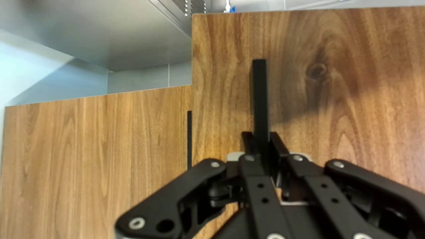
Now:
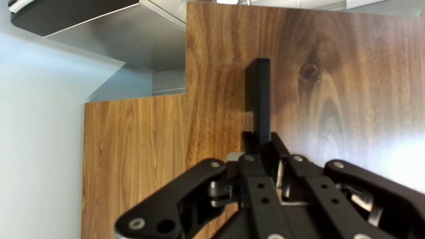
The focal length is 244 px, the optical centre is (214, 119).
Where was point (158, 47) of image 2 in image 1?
[113, 34]
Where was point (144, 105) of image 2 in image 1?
[91, 107]
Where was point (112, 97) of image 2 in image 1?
[51, 102]
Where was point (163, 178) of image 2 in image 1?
[117, 211]
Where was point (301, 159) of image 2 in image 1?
on the gripper
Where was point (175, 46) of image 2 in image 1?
[136, 32]
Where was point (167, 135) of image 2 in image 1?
[123, 149]
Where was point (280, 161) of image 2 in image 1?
on the gripper
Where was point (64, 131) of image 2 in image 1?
out of view
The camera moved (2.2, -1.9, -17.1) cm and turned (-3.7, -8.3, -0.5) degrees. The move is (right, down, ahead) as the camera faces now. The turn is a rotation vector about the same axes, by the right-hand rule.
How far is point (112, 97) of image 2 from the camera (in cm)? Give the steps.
Same point in image 1: (51, 102)
Lens distortion: small
Without the rotation = (51, 102) rotated by (3.7, 8.3, 0.5) degrees = (97, 87)
Disparity in x = 97 - 112 = -15 px
Pixels from centre = 97 - 214 = -117 px
Depth = (focal length × move right - pixels from centre × move ahead) / disparity = (244 × 2.2 - (-117) × (-17.1)) / (-15) = (536.8 - 2000.7) / (-15) = -1463.9 / (-15) = 97.6 cm
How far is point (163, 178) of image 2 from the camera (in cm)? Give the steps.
Same point in image 1: (117, 211)
Lens distortion: small
Without the rotation = (117, 211) rotated by (3.7, 8.3, 0.5) degrees = (157, 189)
Disparity in y = 189 - 178 = 11 px
Pixels from centre = 189 - 119 = 70 px
Depth = (focal length × move down - pixels from centre × move ahead) / disparity = (244 × (-1.9) - 70 × (-17.1)) / 11 = (-463.6 - (-1197)) / 11 = 733.4 / 11 = 66.7 cm
